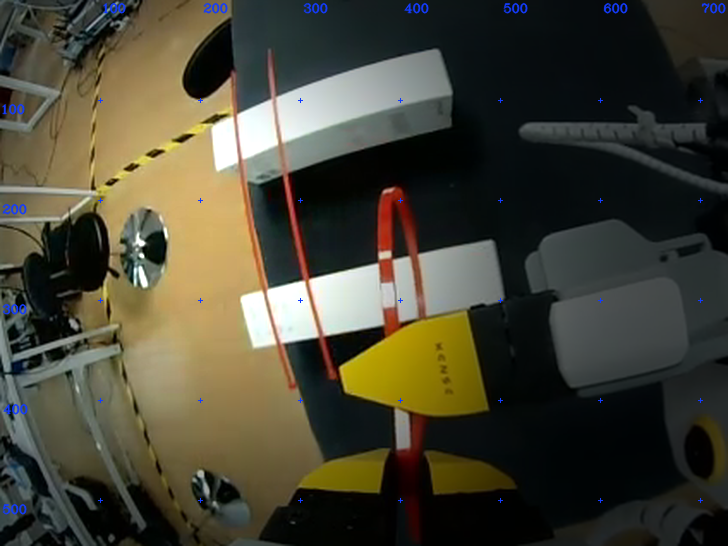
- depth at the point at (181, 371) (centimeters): 151.1
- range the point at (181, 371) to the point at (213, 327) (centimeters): 32.7
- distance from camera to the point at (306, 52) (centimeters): 48.0
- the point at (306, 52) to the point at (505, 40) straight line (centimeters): 29.3
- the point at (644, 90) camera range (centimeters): 36.9
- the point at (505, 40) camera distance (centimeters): 41.5
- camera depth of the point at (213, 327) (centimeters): 144.1
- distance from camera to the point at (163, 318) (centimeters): 151.3
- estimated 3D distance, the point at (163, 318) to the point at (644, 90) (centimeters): 182.9
